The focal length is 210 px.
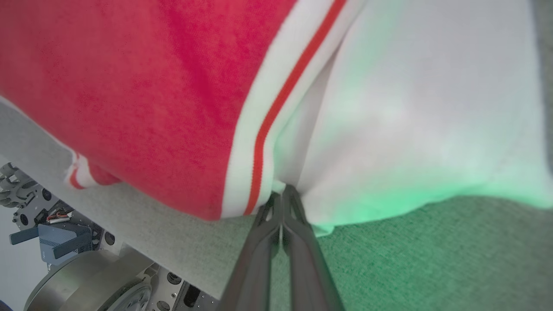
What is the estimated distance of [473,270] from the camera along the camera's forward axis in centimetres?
9.5

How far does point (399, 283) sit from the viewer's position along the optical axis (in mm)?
105

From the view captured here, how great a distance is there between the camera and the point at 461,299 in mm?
100

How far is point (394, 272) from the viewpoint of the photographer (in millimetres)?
105

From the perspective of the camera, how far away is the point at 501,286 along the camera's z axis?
94mm

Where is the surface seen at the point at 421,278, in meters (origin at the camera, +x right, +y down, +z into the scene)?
(0.073, 0.061, 0.102)

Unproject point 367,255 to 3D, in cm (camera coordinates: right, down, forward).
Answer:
(4.7, 5.0, 10.5)

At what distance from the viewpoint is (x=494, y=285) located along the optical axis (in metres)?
0.095

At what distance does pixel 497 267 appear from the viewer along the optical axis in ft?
0.303

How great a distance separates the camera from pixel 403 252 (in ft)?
0.332

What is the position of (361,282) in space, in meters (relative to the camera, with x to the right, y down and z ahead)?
(0.045, 0.066, 0.109)

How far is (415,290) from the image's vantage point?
0.104m
